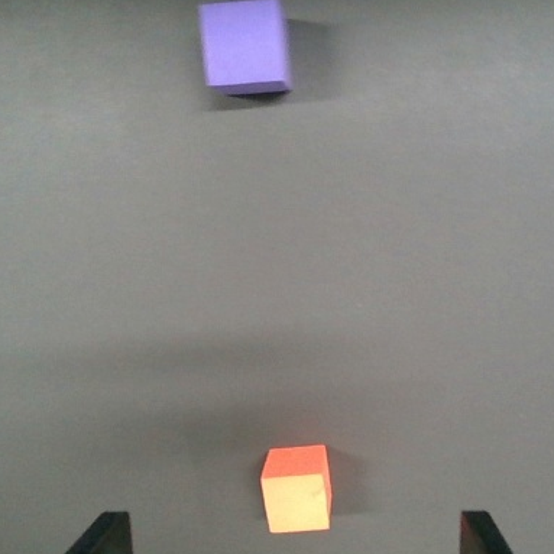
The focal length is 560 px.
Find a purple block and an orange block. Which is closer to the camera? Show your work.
Purple block: pixel (246, 49), depth ≈ 43.9 cm
Orange block: pixel (294, 476), depth ≈ 54.3 cm
Compare the depths: 43.9 < 54.3
Closer to the camera: purple block
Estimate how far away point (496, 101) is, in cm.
49.5
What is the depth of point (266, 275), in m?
0.549
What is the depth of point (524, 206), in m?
0.518
